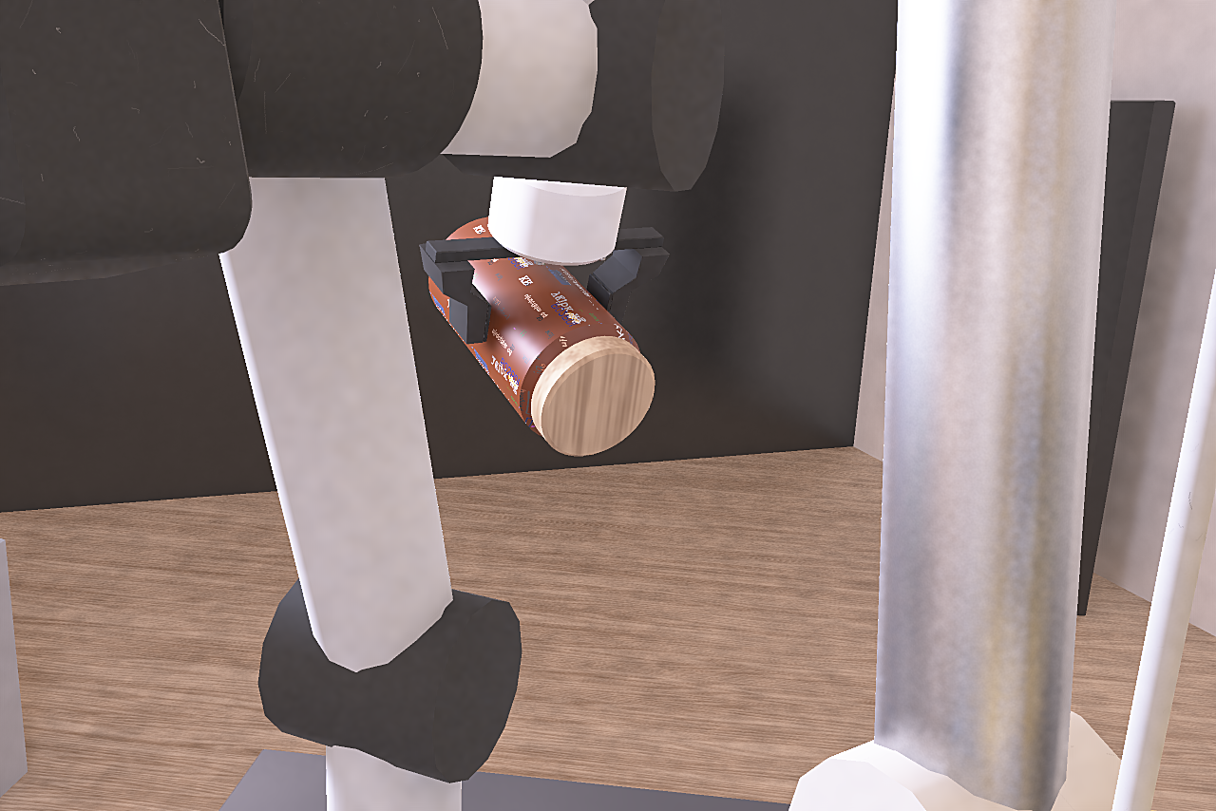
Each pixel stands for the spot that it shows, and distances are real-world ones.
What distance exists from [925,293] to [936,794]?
0.507 ft

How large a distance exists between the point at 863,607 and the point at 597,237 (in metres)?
2.54

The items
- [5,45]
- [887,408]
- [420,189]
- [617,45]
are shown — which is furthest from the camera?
[420,189]

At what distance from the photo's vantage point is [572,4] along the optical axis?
25.7 cm

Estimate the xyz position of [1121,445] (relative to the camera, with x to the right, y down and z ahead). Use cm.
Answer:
(140.8, 11.1, 310.2)

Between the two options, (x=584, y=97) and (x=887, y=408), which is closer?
(x=584, y=97)

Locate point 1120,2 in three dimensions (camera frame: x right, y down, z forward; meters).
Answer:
(1.371, -1.079, 3.026)

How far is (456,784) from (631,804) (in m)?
0.25

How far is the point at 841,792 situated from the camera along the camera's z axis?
37.4cm

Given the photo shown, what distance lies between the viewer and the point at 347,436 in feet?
0.94

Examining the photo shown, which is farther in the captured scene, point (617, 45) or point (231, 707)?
point (231, 707)

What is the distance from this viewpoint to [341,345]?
0.28 m

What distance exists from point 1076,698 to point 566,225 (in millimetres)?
2369

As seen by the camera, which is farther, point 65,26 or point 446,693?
point 446,693

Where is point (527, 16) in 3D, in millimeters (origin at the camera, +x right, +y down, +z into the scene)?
(-17, -82, 239)

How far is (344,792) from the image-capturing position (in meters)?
0.35

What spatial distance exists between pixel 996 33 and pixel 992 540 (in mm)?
147

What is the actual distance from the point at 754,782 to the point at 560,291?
5.855ft

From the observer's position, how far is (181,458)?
3.40 meters

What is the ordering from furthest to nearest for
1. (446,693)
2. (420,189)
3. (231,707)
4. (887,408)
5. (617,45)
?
(420,189) > (231,707) > (887,408) > (446,693) > (617,45)

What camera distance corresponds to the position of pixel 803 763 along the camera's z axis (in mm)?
2212

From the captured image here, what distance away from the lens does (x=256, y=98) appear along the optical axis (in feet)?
0.59

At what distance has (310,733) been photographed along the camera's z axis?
34.3 cm
